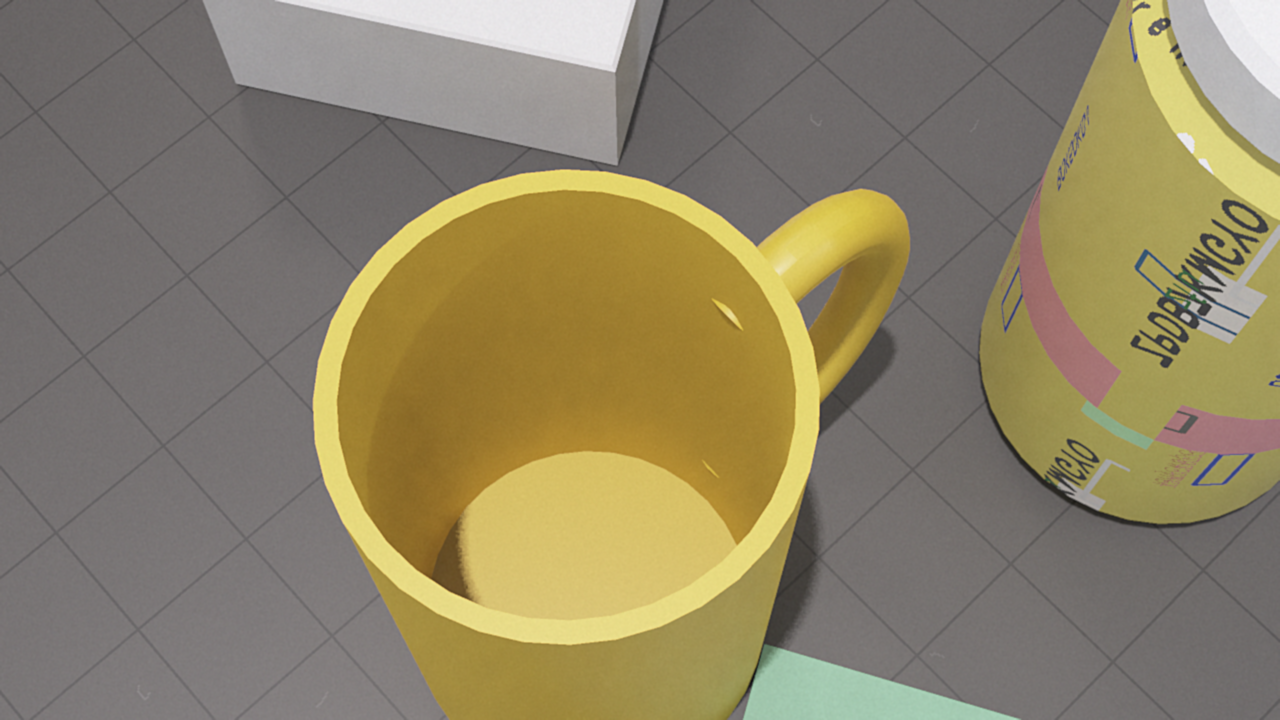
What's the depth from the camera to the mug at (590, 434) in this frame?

34.0 cm

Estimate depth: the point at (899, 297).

36.6 cm

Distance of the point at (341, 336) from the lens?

24.0 cm

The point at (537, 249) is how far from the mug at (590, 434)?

8.2 cm

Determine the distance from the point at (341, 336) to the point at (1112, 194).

11.2 cm

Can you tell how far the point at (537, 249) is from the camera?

26.4 cm

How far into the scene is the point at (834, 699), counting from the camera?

32.9 cm

